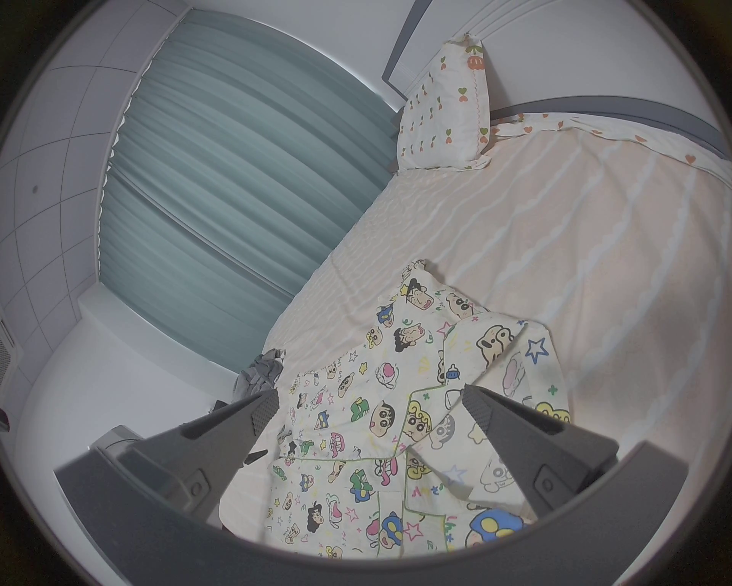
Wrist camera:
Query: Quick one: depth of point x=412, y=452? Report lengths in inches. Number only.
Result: 7.5
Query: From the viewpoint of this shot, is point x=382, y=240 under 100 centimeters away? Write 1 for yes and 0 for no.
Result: 1
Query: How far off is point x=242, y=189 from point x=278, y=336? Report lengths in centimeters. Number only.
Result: 111.8
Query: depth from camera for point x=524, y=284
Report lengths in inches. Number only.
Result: 7.8
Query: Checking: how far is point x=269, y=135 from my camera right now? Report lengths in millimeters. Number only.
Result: 1056
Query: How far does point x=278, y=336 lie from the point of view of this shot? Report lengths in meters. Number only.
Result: 1.219
